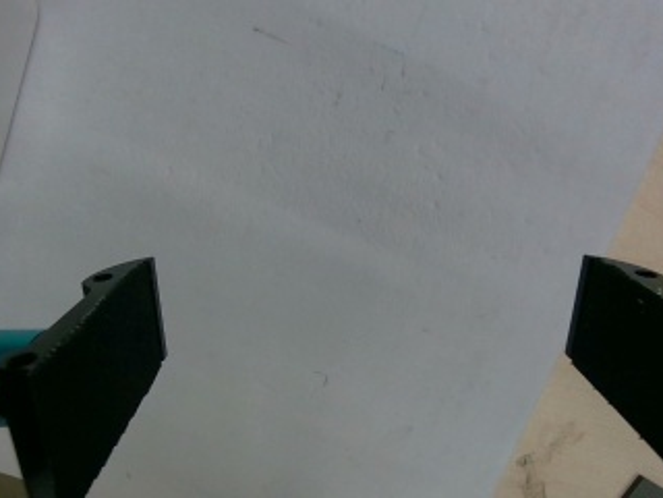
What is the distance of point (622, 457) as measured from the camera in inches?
10.22

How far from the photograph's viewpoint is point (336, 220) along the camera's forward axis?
0.675ft

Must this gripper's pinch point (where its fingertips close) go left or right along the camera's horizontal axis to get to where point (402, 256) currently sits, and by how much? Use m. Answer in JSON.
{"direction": "right", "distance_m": 0.028}

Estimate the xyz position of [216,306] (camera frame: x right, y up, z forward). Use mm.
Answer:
(-54, -27, 209)

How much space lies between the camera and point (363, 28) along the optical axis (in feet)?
0.635

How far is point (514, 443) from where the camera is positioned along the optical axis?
23.0 cm

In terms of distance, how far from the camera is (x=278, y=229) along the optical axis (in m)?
0.205

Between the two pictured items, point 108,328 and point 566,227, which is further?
point 566,227

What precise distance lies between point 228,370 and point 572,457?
199 millimetres

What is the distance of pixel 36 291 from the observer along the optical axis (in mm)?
202

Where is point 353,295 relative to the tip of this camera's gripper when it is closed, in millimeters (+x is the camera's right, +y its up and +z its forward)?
(5, -15, 99)

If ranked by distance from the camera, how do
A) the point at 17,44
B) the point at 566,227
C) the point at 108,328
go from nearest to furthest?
1. the point at 108,328
2. the point at 17,44
3. the point at 566,227

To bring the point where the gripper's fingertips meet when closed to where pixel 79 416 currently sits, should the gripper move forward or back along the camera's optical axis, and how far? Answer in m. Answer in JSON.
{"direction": "back", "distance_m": 0.045}

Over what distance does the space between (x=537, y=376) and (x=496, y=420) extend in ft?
0.098

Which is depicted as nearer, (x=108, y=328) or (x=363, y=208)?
(x=108, y=328)

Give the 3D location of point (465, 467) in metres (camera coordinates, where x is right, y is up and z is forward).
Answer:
(0.068, -0.111, 0.230)

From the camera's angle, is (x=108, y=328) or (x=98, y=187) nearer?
(x=108, y=328)

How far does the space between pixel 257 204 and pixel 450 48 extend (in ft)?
0.356

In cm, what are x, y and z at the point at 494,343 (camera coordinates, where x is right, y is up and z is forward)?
(7.9, -4.6, 22.1)

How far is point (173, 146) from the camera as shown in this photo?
19.6 centimetres

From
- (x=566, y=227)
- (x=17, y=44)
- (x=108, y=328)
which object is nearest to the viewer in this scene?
(x=108, y=328)

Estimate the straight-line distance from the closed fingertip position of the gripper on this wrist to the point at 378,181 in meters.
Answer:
0.100

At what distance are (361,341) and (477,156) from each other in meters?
0.101

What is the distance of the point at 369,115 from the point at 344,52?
28 mm

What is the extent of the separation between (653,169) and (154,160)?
0.821ft

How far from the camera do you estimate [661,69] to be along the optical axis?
0.205 m

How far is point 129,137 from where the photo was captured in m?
0.194
